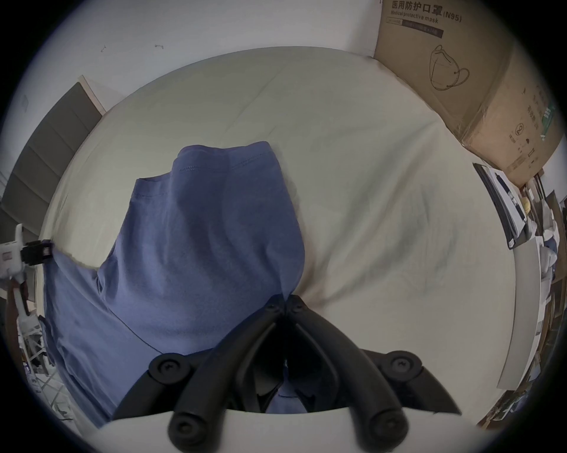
Input: Say the depth of the surface at (242, 305). Give it in meters. Format: JSON
Output: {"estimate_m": 0.10}
Input: Compute the norm of the vector from the surface at (357, 234) to the surface at (250, 88). Give it in meters. Format: JSON
Output: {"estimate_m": 0.27}
Input: Can you tell how far the surface at (138, 282) is from the camera in meters? Format: JSON
Output: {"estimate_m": 0.10}
